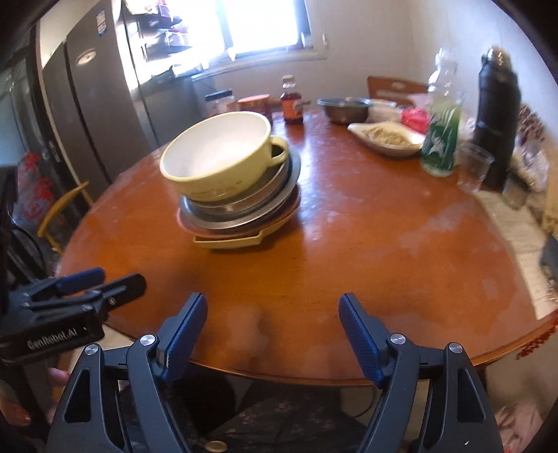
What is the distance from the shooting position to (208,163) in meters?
0.215

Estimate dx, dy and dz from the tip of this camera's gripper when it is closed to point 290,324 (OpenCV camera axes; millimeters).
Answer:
(11, 35, 38)

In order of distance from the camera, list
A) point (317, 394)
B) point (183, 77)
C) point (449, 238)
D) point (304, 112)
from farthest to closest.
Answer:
point (183, 77) > point (304, 112) > point (317, 394) > point (449, 238)

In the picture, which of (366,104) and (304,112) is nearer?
(366,104)

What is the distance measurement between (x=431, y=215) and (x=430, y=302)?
0.448 ft

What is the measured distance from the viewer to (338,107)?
48.8cm

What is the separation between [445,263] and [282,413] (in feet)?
0.854

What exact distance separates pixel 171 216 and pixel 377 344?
0.328 m

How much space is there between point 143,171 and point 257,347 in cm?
58.3

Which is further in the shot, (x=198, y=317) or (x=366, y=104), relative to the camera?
(x=366, y=104)

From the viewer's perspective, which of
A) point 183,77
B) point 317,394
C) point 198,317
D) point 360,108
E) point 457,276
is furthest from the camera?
point 183,77

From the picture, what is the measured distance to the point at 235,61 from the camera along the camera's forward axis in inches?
42.26

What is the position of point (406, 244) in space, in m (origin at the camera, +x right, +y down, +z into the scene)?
(0.146, 0.007, 0.206)

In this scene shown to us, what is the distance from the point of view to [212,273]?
21.9cm

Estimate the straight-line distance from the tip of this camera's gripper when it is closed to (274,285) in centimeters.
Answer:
7.0

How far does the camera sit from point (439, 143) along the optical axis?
0.848 ft

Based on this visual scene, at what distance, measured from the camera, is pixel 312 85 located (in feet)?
3.759

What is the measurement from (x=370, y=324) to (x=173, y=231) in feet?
0.916

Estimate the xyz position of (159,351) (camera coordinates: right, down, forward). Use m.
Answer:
(-0.044, 0.043, 0.065)

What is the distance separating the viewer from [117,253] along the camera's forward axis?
268 mm

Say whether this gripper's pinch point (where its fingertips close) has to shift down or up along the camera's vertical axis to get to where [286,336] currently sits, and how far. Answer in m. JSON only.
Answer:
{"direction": "down", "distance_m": 0.043}

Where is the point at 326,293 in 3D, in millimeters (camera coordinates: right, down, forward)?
(46, 49, 184)

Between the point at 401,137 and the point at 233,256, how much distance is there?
0.453m

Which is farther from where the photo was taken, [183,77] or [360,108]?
[183,77]

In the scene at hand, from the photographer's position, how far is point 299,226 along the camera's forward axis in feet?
0.824

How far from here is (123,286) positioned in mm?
123

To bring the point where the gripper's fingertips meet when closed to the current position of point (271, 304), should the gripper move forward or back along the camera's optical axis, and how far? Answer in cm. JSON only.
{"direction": "forward", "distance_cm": 5.4}
